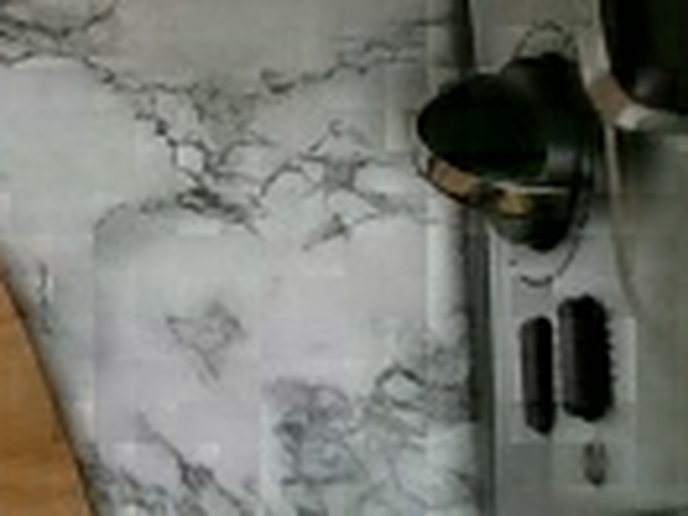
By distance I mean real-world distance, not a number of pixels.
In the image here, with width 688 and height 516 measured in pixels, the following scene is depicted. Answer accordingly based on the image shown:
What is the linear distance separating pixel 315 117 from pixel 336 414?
0.053 metres

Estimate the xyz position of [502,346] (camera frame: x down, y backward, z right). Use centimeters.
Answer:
(1.3, -25.2, 2.4)

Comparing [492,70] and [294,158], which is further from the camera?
[294,158]

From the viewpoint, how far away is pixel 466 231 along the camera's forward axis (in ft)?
0.955

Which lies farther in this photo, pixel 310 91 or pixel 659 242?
pixel 310 91

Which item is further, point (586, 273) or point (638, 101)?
point (586, 273)

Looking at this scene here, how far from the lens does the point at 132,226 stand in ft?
0.906

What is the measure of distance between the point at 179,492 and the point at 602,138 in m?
0.095

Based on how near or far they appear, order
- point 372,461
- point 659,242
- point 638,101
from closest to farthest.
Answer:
point 638,101, point 659,242, point 372,461

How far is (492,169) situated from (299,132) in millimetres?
67

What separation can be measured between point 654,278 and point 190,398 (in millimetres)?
94

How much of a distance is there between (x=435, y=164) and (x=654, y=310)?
0.040 meters

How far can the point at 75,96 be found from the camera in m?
0.279

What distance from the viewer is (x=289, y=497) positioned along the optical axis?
0.896 feet

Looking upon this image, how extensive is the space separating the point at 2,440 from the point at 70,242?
4.2 cm

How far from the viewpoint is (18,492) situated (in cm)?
24.3

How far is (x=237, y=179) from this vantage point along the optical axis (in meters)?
0.283

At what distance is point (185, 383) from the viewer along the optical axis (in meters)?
0.273

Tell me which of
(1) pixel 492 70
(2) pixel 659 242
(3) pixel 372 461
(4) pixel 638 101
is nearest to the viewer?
(4) pixel 638 101

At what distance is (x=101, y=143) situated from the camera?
278 mm

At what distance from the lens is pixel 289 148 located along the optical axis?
28.7 cm

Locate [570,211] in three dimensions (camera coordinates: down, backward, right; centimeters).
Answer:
(-0.7, -23.0, 3.1)

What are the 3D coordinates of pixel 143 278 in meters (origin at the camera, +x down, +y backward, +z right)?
(0.004, -0.275, -0.034)
